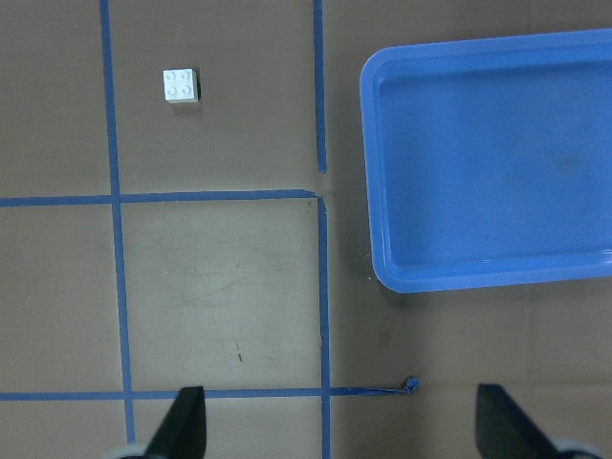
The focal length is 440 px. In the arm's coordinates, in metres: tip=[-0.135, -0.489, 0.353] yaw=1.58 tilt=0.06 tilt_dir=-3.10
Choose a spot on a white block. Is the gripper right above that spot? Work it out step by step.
White block: pixel (182, 80)
Spot straight below the gripper: (322, 264)
Error right in the picture ≈ -0.151 m
Error up in the picture ≈ 0.211 m
Picture right, in the arm's axes = (cos(yaw), sin(yaw)) = (cos(1.58), sin(1.58)) = (-0.009, 1.000)
Picture up, in the arm's axes = (-sin(yaw), cos(yaw)) = (-1.000, -0.009)
Move = error right * picture right + error up * picture up = -0.151 * (-0.009, 1.000) + 0.211 * (-1.000, -0.009) = (-0.210, -0.153) m
New position = tip + move = (-0.135, -0.489) + (-0.210, -0.153) = (-0.345, -0.642) m
Distance to move = sqrt((-0.210)^2 + (-0.153)^2) = 0.260 m
Lined up (within 0.02 m)? 0.260 >= 0.02, so no
